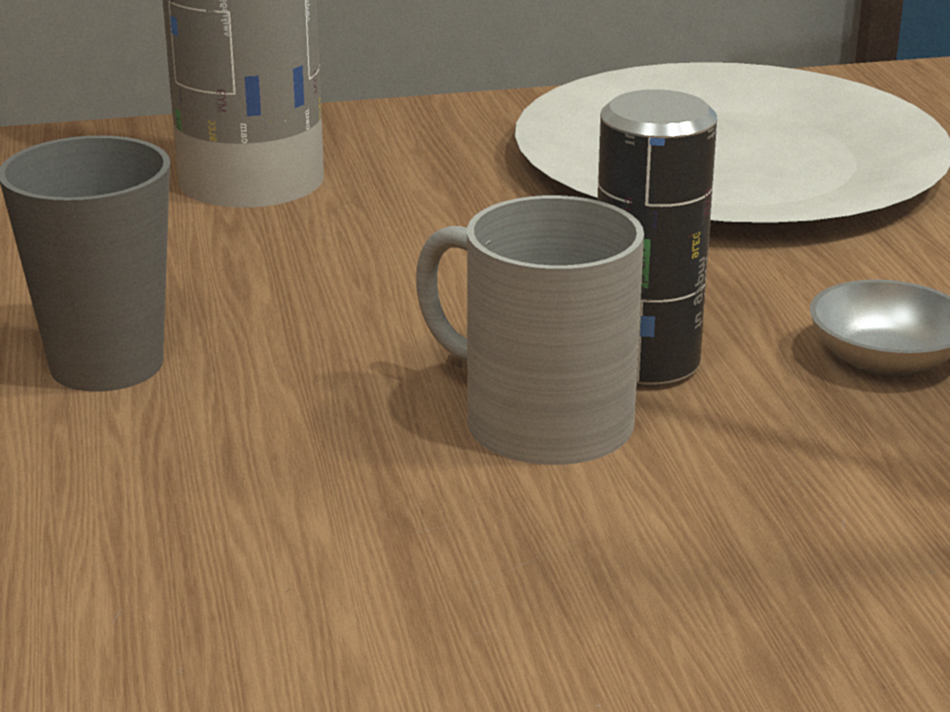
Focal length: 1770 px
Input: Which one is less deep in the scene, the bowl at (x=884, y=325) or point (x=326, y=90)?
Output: The bowl at (x=884, y=325)
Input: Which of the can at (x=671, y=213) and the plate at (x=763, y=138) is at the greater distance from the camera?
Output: The plate
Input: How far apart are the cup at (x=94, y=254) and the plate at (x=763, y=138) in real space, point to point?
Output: Approx. 487 mm
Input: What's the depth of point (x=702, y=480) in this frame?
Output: Approx. 775 mm
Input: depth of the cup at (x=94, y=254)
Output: Approx. 801 mm
